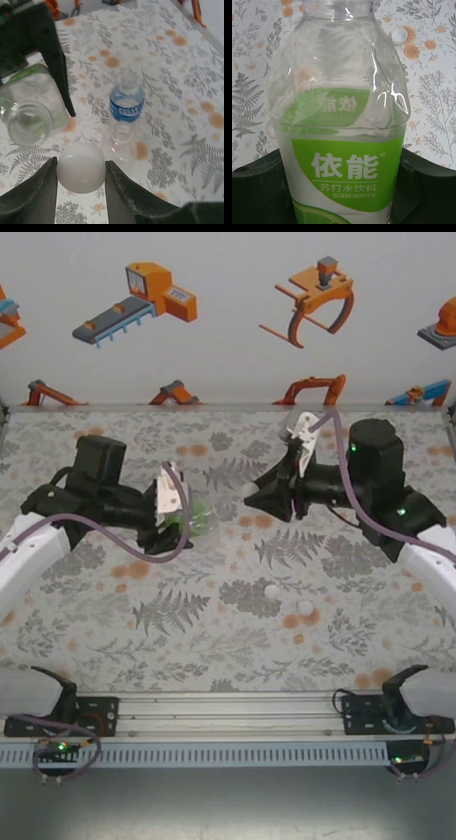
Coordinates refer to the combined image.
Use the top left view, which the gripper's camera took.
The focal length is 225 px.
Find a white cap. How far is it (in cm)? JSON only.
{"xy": [81, 165], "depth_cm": 13.5}
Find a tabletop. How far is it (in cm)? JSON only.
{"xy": [197, 114], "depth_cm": 50.7}
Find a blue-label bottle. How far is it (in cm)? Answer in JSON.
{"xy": [127, 104], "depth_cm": 38.5}
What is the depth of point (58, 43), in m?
0.201
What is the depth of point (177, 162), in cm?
45.7
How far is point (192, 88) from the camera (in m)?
0.542
